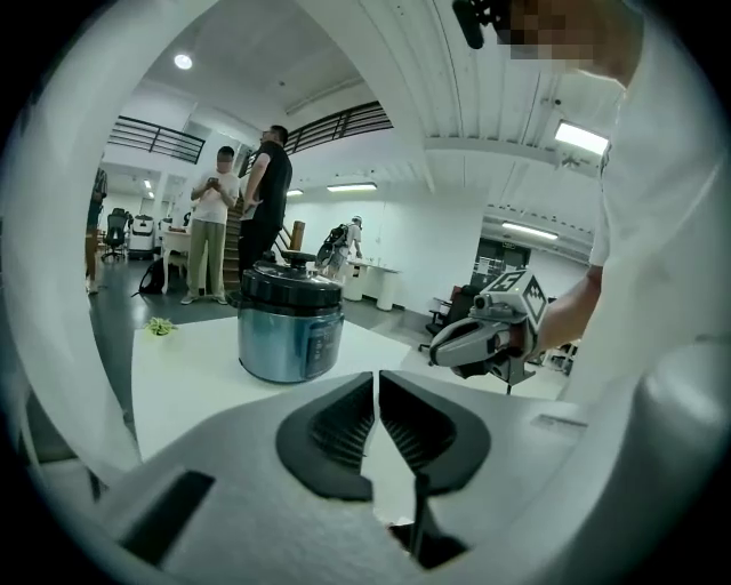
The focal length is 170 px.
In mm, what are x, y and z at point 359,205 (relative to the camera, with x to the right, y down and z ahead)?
(-275, -1960, 3711)

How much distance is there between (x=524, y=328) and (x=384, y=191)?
390.7cm

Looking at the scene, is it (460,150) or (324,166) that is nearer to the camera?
(460,150)

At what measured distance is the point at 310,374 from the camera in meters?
0.337

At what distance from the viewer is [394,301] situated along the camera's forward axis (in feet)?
11.295

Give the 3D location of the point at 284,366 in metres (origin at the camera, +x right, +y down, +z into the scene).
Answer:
(-0.174, 0.154, 0.311)

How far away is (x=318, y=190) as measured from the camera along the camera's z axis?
4224 millimetres

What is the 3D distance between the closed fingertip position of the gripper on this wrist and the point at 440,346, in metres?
0.122

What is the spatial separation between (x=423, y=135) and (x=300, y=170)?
2.929 m

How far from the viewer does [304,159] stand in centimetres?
301.5

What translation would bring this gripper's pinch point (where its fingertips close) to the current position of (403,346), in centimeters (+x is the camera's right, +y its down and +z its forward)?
(13.0, 18.6, 59.3)

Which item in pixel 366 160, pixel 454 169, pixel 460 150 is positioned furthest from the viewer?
pixel 366 160

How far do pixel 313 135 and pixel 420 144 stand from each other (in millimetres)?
2707

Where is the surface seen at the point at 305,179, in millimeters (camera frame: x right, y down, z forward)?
(-1672, -2818, 3799)

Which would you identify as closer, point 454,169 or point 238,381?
point 238,381

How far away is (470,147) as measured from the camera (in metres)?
1.535

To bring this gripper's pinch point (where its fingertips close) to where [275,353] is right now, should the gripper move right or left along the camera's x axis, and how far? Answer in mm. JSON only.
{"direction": "left", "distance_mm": 195}

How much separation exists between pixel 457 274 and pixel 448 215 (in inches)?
43.96

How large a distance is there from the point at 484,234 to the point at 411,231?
250.9 cm

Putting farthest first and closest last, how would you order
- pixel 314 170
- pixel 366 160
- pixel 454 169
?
pixel 314 170 → pixel 366 160 → pixel 454 169

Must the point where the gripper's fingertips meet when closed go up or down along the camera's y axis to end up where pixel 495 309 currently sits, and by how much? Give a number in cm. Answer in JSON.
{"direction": "up", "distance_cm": 2.6}

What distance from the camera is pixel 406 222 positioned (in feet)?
10.693

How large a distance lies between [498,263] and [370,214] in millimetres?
4172

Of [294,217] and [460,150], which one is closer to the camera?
[460,150]

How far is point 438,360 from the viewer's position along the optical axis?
7.57 inches

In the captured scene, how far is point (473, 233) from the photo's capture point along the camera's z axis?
2727mm

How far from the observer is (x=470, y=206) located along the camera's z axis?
8.872 ft
